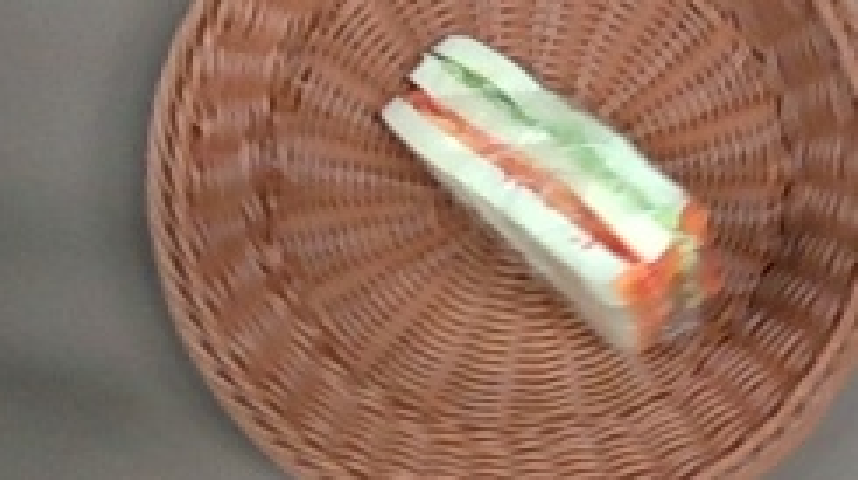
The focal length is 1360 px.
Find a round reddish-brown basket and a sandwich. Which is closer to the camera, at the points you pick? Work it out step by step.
Round reddish-brown basket: pixel (295, 331), depth ≈ 57.7 cm
Sandwich: pixel (551, 190), depth ≈ 47.9 cm
Compare the depths: 47.9 < 57.7
Closer to the camera: sandwich
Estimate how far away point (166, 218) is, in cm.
53.4
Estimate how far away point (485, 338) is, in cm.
58.3
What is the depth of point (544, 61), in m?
0.559
